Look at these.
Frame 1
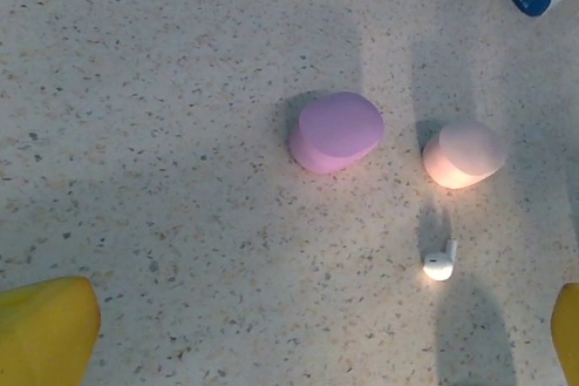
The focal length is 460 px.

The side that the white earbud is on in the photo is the right.
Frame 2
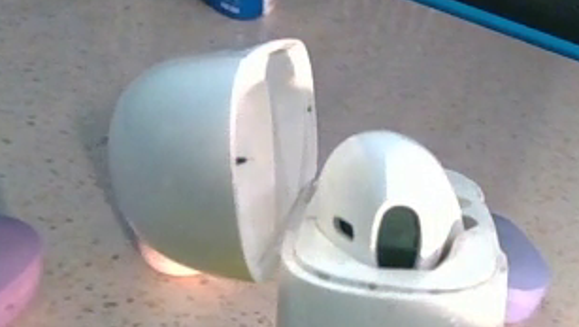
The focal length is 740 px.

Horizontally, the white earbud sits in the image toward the right.
